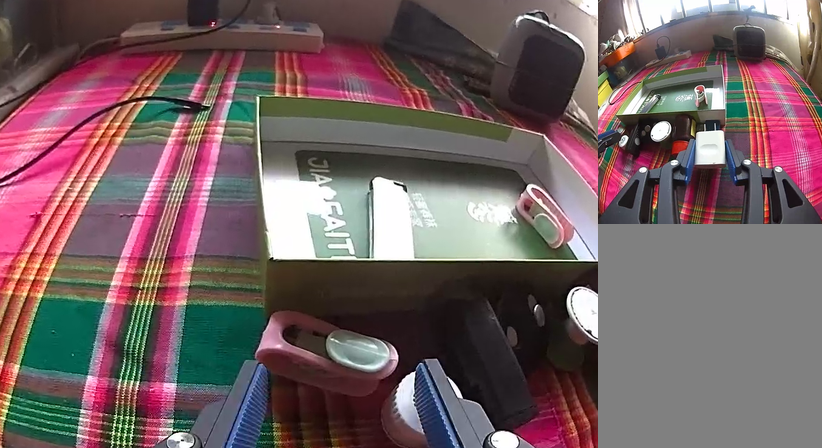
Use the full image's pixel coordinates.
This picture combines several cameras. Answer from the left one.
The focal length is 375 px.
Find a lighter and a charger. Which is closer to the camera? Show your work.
Lighter: pixel (391, 219), depth ≈ 19.5 cm
Charger: pixel (203, 0), depth ≈ 34.8 cm
Compare the depths: 19.5 < 34.8
Closer: lighter
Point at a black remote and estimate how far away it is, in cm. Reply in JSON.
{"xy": [492, 361], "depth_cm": 13.3}
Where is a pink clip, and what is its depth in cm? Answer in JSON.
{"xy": [546, 216], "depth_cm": 22.4}
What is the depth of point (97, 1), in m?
0.36
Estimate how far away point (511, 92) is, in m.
0.39
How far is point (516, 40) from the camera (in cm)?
35.0
